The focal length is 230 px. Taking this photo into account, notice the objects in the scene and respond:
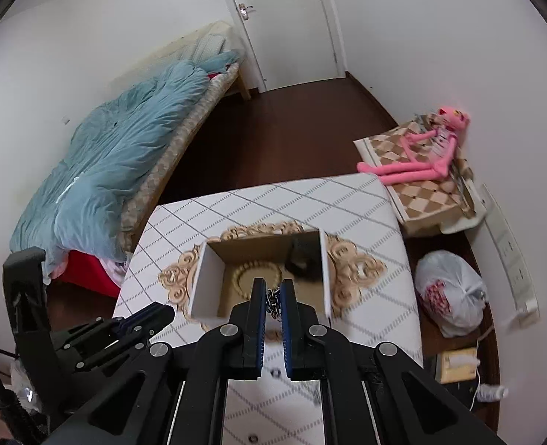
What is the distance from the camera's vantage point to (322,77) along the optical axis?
201.4 cm

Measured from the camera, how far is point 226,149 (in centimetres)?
155.8

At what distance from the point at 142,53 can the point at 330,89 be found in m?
2.009

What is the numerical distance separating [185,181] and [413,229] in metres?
1.348

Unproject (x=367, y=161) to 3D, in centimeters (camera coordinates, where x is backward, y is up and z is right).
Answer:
(-78.9, 23.2, 35.6)

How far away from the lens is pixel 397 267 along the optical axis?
0.995 feet

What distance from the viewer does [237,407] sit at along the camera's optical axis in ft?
0.768

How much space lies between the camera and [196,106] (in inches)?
42.25

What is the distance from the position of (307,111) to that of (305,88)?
583 mm

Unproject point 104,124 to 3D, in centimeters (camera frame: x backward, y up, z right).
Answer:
(-143.1, 85.6, -145.9)

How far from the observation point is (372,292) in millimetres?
294

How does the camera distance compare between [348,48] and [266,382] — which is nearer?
[266,382]

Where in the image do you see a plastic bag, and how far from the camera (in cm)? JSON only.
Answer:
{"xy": [450, 294], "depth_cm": 44.9}

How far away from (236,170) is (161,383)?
136.2 centimetres

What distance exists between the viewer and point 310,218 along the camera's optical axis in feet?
1.333

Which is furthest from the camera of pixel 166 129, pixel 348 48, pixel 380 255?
pixel 348 48

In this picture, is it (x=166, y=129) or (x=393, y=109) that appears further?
(x=393, y=109)

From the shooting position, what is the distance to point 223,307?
33.9 cm
